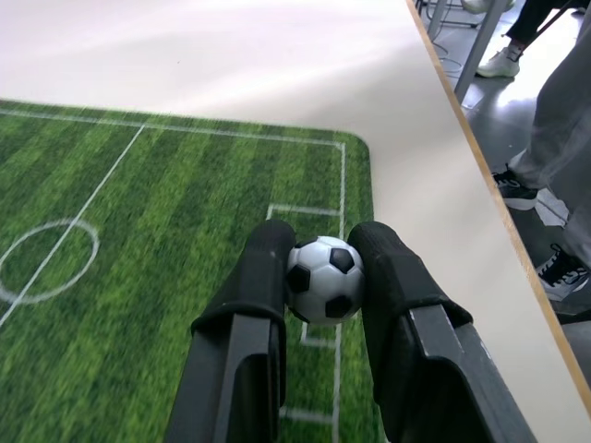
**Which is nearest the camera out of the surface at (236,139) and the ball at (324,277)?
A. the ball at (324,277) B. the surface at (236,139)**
A

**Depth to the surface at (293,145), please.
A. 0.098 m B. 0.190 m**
B

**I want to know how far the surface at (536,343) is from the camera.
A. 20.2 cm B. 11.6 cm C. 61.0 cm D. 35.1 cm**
B

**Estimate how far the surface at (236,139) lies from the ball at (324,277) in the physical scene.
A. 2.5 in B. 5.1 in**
B

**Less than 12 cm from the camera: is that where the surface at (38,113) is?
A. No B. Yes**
A

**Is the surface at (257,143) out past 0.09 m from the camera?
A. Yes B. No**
A

